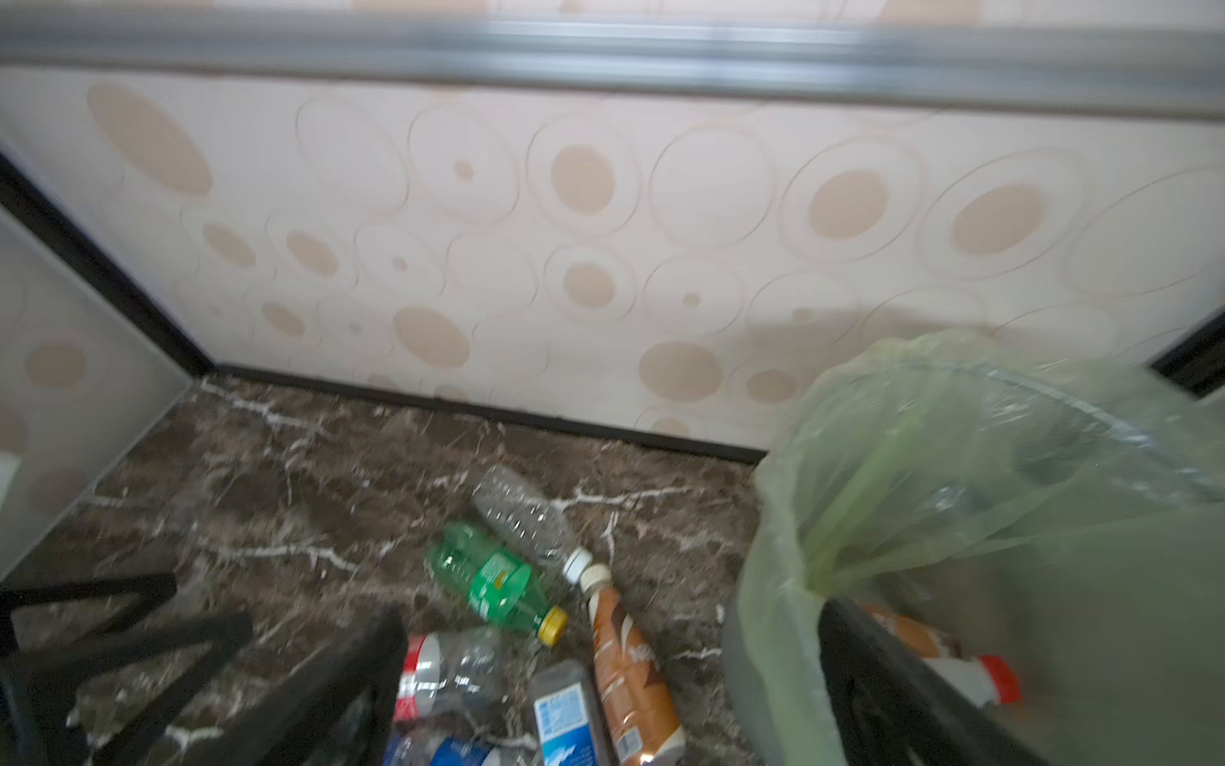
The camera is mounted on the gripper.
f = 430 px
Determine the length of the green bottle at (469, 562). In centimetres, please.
15.3 centimetres.
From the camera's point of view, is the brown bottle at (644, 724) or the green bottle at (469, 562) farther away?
The green bottle.
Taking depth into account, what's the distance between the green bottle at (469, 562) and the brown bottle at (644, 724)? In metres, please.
0.210 metres.
